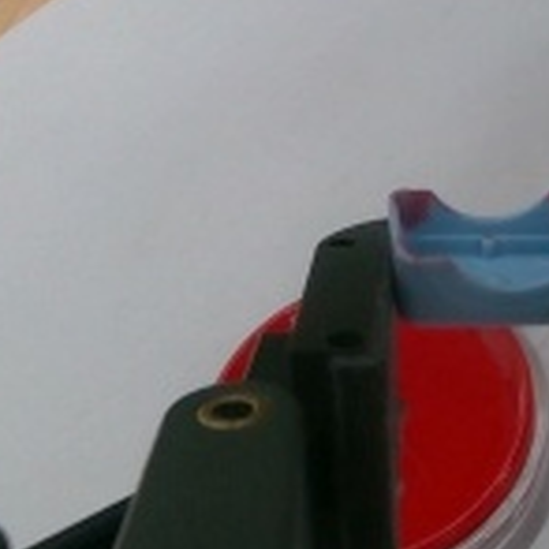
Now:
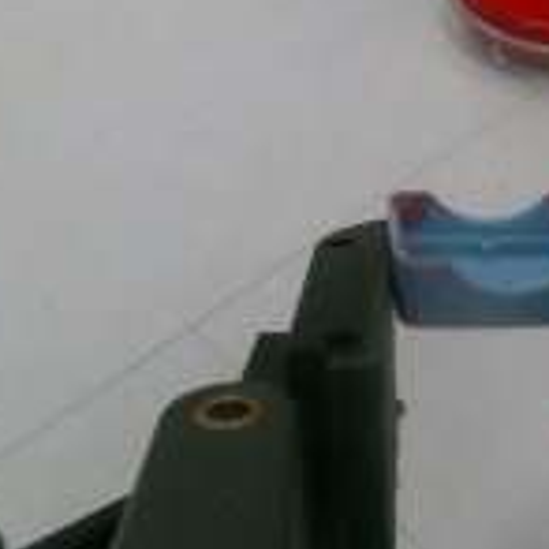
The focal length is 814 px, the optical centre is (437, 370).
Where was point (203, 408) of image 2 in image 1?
on the gripper
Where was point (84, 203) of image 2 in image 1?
out of view
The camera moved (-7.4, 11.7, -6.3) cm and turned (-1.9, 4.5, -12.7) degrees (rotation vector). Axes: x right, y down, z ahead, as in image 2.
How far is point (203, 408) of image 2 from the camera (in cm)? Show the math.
In image 1: it moves with the camera, so can't triangulate
Depth: about 7.7 cm
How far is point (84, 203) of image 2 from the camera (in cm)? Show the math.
In image 1: out of view, so can't triangulate
Depth: about 20.3 cm
